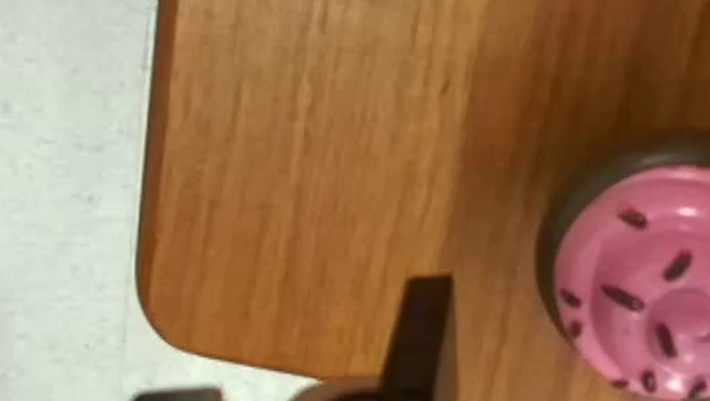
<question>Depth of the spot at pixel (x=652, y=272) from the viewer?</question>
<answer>about 15.5 centimetres</answer>
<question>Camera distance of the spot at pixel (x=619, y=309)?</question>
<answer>about 15.8 centimetres</answer>
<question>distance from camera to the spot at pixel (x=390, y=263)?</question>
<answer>about 21.2 centimetres</answer>
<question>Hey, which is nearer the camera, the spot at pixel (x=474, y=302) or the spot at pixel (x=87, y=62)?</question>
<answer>the spot at pixel (x=474, y=302)</answer>
